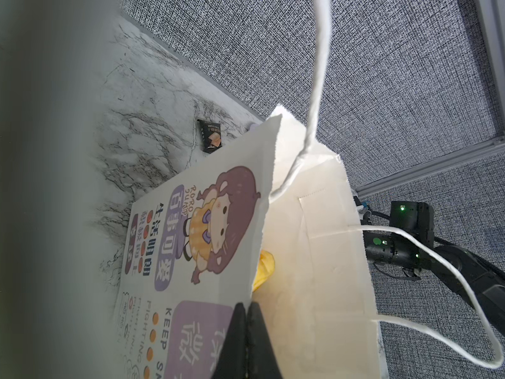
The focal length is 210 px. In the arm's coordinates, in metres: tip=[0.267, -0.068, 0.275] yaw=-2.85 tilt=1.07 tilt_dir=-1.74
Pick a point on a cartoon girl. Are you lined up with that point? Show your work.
Cartoon girl: pixel (216, 224)
Where the gripper would land if lowered vertically: (129, 307)
Gap right in the image ≈ 0.005 m
Gap up in the image ≈ 0.048 m
Image right, in the arm's axes = (cos(yaw), sin(yaw)) = (cos(-2.85), sin(-2.85)) = (-0.958, -0.287)
Image up, in the arm's axes = (-sin(yaw), cos(yaw)) = (0.287, -0.958)
Move = gap right × image right + gap up × image up = 0.005 × (-0.958, -0.287) + 0.048 × (0.287, -0.958) = (0.009, -0.047) m
Goal = tip + move = (0.267, -0.068) + (0.009, -0.047) = (0.276, -0.115) m
Length of the move = √(0.009² + (-0.047)²) = 0.048 m
Lined up (within 0.02 m)? 0.048 ≥ 0.02, so no
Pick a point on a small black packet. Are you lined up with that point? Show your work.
Small black packet: pixel (210, 128)
Where the gripper would land if lowered vertically: (129, 307)
Gap right in the image ≈ 0.111 m
Gap up in the image ≈ 0.318 m
Image right, in the arm's axes = (cos(yaw), sin(yaw)) = (cos(-2.85), sin(-2.85)) = (-0.958, -0.287)
Image up, in the arm's axes = (-sin(yaw), cos(yaw)) = (0.287, -0.958)
Move = gap right × image right + gap up × image up = 0.111 × (-0.958, -0.287) + 0.318 × (0.287, -0.958) = (-0.015, -0.337) m
Goal = tip + move = (0.267, -0.068) + (-0.015, -0.337) = (0.252, -0.405) m
Length of the move = √((-0.015)² + (-0.337)²) = 0.337 m
Lined up (within 0.02 m)? 0.337 ≥ 0.02, so no
